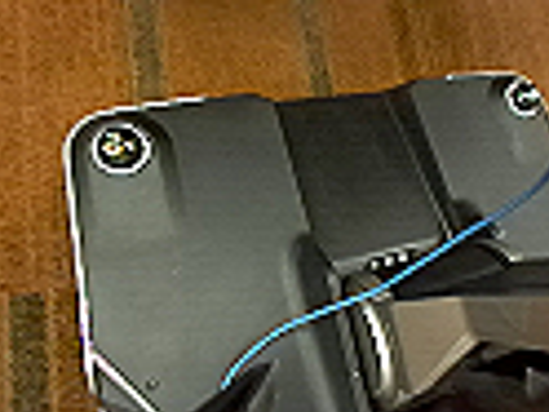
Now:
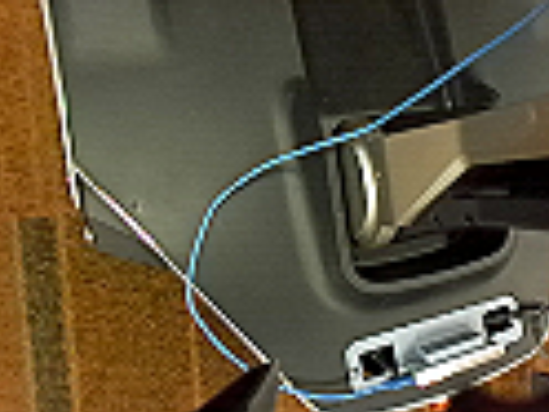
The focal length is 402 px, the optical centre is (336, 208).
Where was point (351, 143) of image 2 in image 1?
[359, 306]
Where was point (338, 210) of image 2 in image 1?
[354, 369]
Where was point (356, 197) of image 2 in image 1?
[370, 356]
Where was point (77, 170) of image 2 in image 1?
[94, 356]
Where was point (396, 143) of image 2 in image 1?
[404, 312]
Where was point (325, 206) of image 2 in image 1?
[341, 360]
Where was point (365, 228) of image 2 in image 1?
[383, 388]
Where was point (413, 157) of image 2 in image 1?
[423, 325]
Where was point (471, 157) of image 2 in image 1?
[478, 334]
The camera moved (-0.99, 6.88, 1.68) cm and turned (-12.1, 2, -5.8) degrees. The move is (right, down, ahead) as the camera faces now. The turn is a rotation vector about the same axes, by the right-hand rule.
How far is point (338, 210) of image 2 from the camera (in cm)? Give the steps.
In image 1: (354, 369)
Lens distortion: small
With the camera's turn undone = (354, 369) rotated by (12.1, -2, 5.8) degrees = (328, 277)
Parallax in y = 277 - 210 = 67 px
Pixels from centre = 277 - 208 = 69 px
Depth = (focal length * move down - pixels from centre * move ahead) / parallax = (402 * 6.88 - 69 * 1.68) / 67 = (2765.76 - 115.92) / 67 = 2649.84 / 67 = 39.5 cm
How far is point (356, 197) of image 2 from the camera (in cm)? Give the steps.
In image 1: (370, 356)
Lens distortion: small
With the camera's turn undone = (370, 356) rotated by (12.1, -2, 5.8) degrees = (344, 267)
Parallax in y = 267 - 197 = 70 px
Pixels from centre = 267 - 208 = 59 px
Depth = (focal length * move down - pixels from centre * move ahead) / parallax = (402 * 6.88 - 59 * 1.68) / 70 = (2765.76 - 99.12) / 70 = 2666.64 / 70 = 38.1 cm
